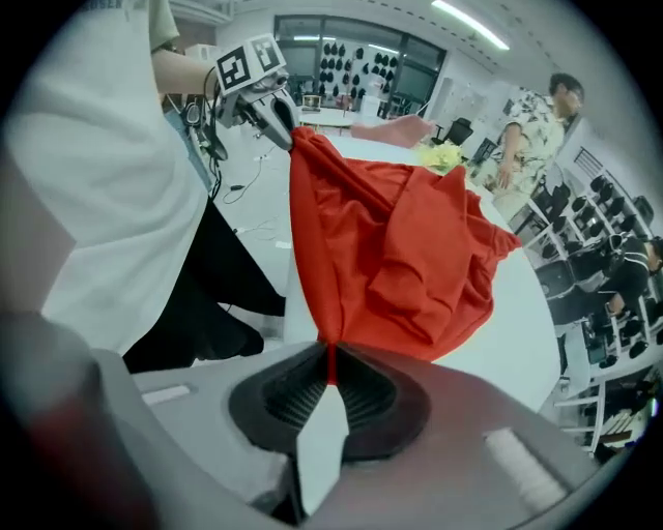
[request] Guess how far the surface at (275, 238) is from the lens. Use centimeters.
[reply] 121.7 centimeters
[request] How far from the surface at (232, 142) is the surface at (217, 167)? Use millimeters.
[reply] 977 millimeters
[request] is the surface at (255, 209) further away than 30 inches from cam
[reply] yes
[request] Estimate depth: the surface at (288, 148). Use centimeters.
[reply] 21.8 centimeters
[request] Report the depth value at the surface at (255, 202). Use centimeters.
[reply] 139.9 centimeters
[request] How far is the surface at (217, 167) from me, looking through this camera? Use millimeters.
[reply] 1701 millimeters
